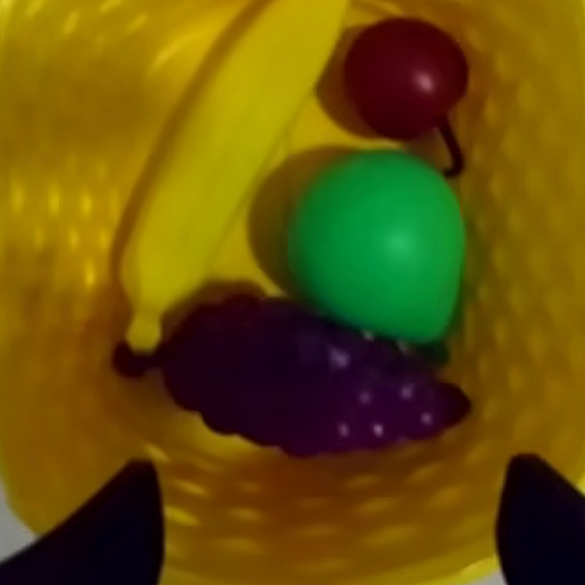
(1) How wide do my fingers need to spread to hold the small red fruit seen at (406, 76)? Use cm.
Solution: approximately 4.7 cm
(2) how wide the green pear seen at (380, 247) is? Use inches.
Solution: approximately 2.5 in
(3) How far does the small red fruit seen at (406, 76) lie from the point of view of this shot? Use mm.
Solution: approximately 249 mm
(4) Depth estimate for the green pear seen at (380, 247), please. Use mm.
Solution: approximately 240 mm
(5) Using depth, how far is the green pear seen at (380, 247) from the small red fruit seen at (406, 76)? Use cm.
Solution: approximately 6.6 cm
